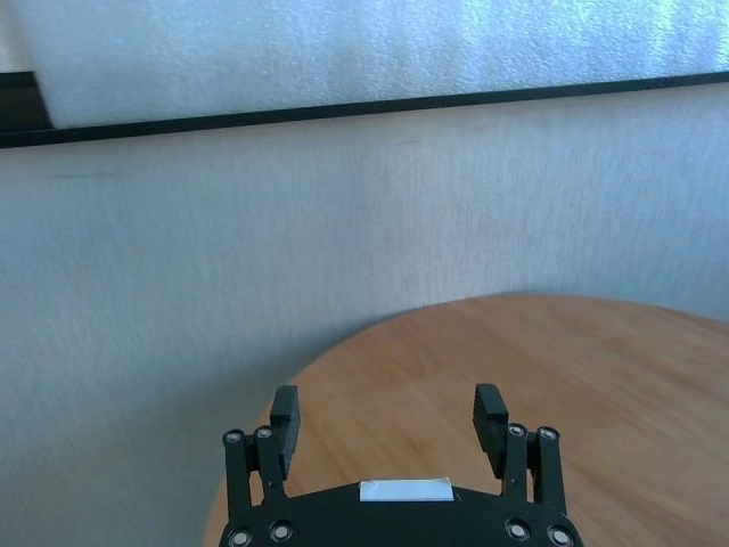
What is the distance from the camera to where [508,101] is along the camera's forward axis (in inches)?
17.78

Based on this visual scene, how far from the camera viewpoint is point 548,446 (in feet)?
0.451

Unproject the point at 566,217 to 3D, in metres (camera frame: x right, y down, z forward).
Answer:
(0.261, -0.077, 0.559)

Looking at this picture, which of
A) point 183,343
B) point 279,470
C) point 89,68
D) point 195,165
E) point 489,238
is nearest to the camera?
point 279,470

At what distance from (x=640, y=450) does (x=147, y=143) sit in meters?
0.494

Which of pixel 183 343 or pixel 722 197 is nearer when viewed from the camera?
pixel 183 343

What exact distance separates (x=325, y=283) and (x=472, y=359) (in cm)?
18.4

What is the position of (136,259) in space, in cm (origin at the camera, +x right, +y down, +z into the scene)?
(-22.8, -1.9, 45.5)

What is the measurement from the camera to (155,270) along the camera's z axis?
1.525 ft

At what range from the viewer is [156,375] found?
517 mm

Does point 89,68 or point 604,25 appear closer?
point 89,68

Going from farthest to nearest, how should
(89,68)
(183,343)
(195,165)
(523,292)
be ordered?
(523,292) > (183,343) > (195,165) > (89,68)

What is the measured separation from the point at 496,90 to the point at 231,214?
0.298 m

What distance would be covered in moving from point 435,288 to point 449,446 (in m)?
0.233

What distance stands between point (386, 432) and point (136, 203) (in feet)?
1.047

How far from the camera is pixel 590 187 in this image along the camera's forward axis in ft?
1.801

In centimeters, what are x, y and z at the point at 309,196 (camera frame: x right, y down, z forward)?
(-5.3, -8.6, 47.1)

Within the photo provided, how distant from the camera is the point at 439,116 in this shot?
1.535 ft

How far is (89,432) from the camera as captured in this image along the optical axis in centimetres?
52.6

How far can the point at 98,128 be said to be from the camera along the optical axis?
375 mm

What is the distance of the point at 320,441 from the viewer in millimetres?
376

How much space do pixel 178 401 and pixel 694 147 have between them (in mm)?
715
